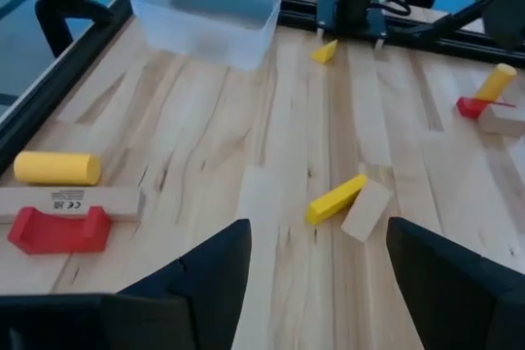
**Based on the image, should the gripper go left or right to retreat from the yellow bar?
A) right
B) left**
B)

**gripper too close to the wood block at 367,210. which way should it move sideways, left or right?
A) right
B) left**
B)

